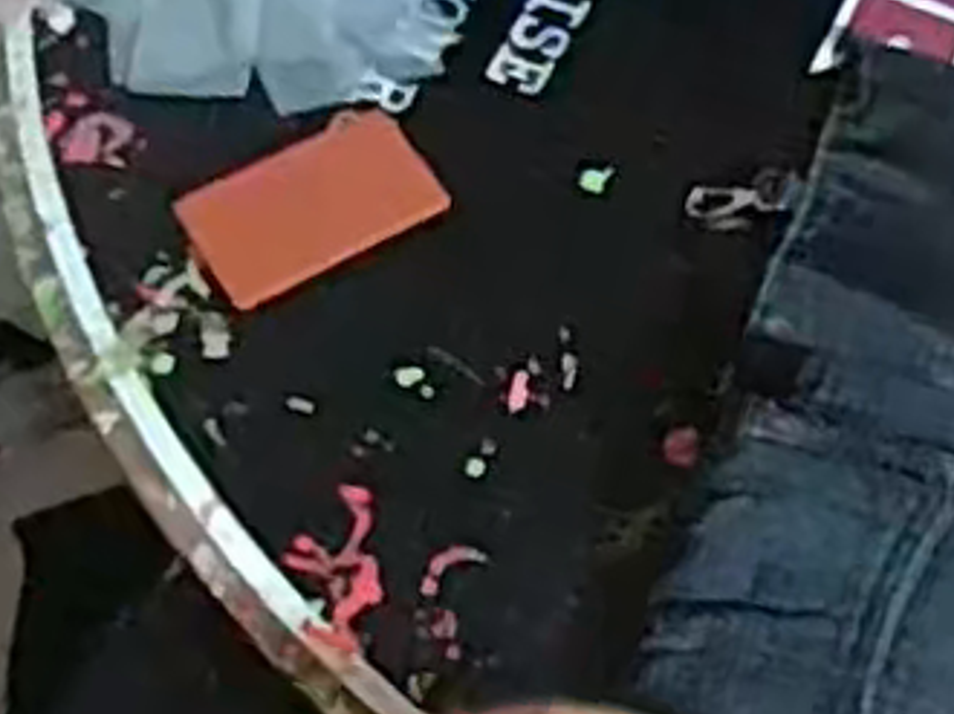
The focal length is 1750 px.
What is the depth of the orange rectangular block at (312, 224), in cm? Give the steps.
Opposite edges: (198, 268), (419, 152)
Actual span ≈ 8.8 cm
Apparent span = √((419 - 198)² + (268 - 152)²) = 250 px
Depth = focal length · actual span / apparent span = 1750 · 8.8 / 250 = 61.6 cm
